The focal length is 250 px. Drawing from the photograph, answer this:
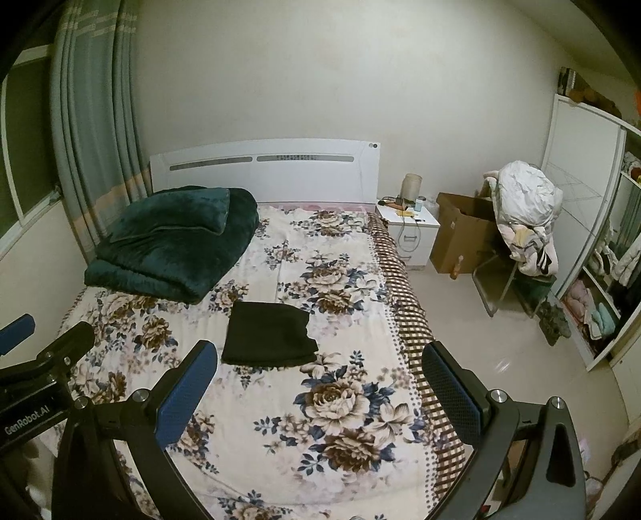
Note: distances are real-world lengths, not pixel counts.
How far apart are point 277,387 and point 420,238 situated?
56.11 inches

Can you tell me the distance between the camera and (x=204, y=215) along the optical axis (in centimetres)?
112.3

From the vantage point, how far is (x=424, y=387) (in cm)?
68.2

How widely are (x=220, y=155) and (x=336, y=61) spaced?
105.5 cm

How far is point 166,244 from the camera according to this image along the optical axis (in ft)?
3.186

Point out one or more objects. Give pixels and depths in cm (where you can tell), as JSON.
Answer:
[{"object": "open white wardrobe", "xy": [592, 239]}, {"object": "cardboard box", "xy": [461, 236], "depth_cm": 163.7}, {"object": "glossy pale tile floor", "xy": [472, 331], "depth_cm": 144.2}, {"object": "white nightstand", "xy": [409, 223], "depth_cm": 160.6}]

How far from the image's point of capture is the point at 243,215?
1315 mm

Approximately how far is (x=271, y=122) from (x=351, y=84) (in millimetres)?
606

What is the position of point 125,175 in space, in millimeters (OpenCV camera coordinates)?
(-1406, -701, 1296)

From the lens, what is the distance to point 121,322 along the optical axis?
0.790 metres

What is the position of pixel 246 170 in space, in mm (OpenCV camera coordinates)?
(-512, -717, 1608)

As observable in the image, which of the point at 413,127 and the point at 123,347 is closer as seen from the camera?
the point at 123,347

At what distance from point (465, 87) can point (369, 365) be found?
2.025 m

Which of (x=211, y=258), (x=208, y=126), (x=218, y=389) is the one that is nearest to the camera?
(x=218, y=389)

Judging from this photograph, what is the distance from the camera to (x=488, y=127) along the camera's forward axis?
1.417 metres

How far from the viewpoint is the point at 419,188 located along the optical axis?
1.733 m

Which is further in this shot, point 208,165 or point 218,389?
point 208,165

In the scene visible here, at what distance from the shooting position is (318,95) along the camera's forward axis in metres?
1.350
